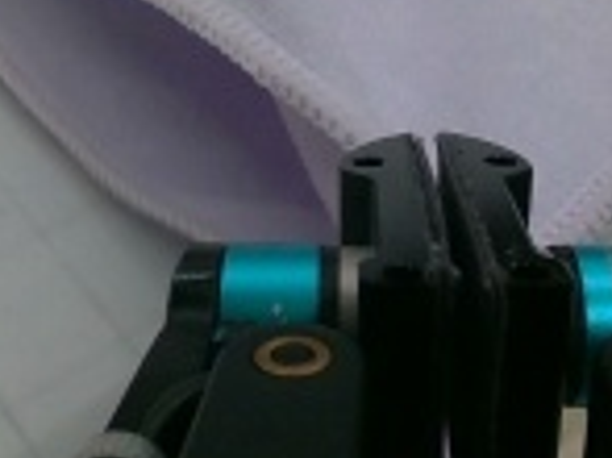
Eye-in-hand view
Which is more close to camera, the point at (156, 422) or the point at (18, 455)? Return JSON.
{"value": "point at (156, 422)"}
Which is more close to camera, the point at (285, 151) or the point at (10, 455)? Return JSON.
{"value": "point at (10, 455)"}
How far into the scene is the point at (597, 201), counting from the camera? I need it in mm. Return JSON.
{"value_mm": 161}
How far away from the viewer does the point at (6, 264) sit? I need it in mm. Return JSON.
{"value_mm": 148}
